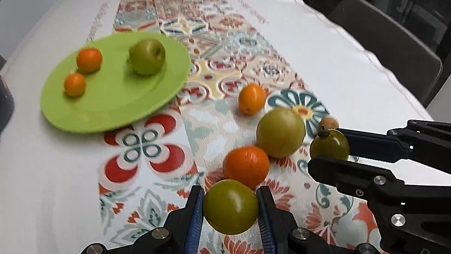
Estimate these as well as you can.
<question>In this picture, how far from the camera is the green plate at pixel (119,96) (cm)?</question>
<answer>24.9 cm</answer>
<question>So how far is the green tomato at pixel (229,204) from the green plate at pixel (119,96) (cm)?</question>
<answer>21.4 cm</answer>
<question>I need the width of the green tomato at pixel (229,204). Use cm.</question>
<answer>3.0 cm</answer>
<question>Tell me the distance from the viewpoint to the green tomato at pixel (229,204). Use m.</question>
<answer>0.107 m</answer>
